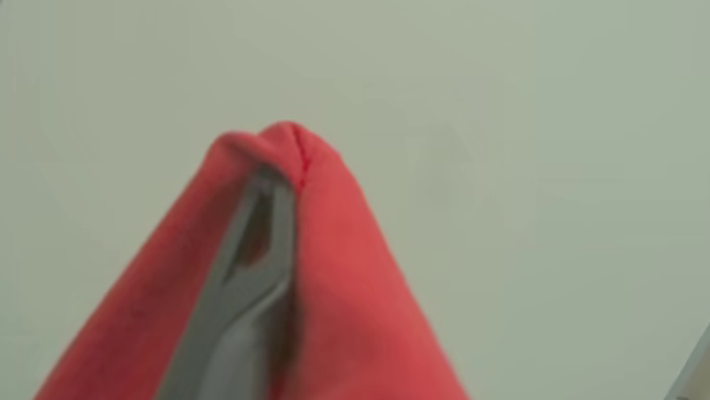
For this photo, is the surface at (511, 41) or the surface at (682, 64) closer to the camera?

the surface at (511, 41)

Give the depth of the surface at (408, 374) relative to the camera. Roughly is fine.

roughly 7 cm

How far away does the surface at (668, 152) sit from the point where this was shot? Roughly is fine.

roughly 85 cm

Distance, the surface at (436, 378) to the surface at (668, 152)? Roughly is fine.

roughly 86 cm

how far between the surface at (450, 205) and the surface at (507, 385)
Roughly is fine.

roughly 27 cm

